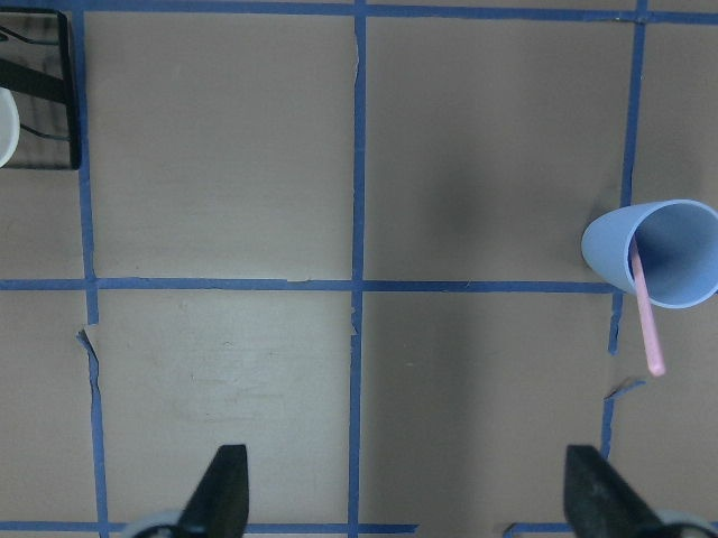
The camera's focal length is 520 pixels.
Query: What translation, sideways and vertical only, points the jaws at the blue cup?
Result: 24.4 centimetres right / 6.0 centimetres up
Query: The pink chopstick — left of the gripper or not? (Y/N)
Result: N
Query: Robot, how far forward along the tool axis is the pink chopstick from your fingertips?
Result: 20.2 centimetres
